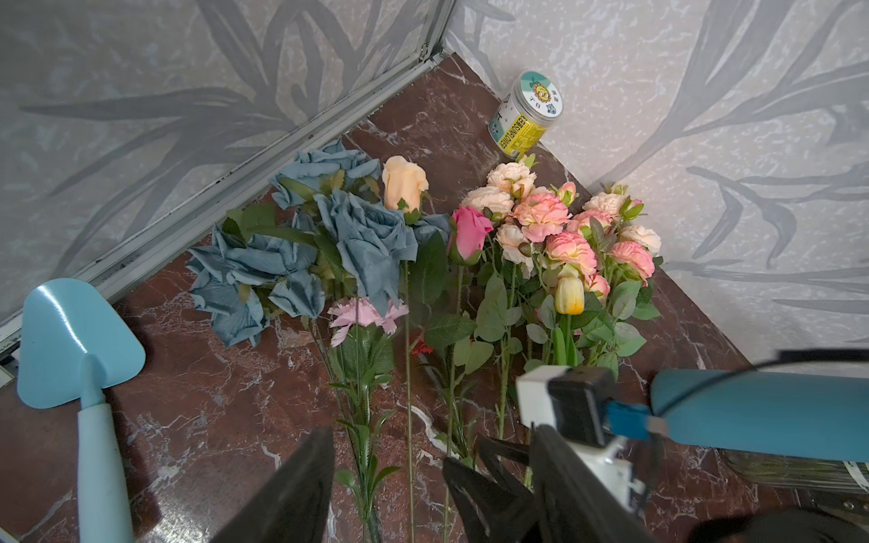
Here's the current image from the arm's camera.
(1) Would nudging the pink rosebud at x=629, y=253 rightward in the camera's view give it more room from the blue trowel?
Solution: Yes
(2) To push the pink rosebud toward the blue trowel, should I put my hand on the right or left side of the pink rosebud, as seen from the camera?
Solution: Right
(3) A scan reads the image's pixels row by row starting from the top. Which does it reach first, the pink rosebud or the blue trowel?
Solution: The pink rosebud
